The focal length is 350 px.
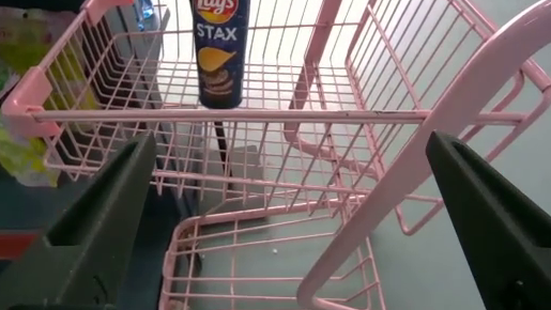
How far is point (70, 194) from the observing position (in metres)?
0.50

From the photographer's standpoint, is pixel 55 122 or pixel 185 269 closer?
pixel 55 122

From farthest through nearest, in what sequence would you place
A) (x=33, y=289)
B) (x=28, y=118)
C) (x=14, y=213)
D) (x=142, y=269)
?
(x=142, y=269)
(x=14, y=213)
(x=28, y=118)
(x=33, y=289)

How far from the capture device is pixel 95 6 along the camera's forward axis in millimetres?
477

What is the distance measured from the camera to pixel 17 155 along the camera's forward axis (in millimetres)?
470

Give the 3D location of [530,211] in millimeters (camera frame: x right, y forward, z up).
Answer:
(63, 89, -14)

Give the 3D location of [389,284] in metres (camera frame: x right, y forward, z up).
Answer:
(0.301, 0.938, -0.342)

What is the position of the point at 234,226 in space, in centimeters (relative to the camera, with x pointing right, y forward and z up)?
(-11.7, 100.8, -20.3)

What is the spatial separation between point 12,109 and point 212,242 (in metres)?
0.73

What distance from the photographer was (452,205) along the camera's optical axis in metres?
0.11

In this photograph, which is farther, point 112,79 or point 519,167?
point 519,167

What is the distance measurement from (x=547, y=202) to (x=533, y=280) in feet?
4.38

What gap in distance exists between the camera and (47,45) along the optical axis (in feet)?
1.67

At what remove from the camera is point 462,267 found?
3.165 ft

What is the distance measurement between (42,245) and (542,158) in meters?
1.52

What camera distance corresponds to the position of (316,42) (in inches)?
24.13

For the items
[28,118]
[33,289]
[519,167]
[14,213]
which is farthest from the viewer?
[519,167]

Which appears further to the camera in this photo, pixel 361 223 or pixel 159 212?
pixel 159 212

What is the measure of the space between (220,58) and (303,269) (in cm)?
66.8

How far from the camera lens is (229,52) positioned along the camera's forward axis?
0.44m

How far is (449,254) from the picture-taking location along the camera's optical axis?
3.234 ft

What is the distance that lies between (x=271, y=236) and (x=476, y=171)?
92.6 centimetres
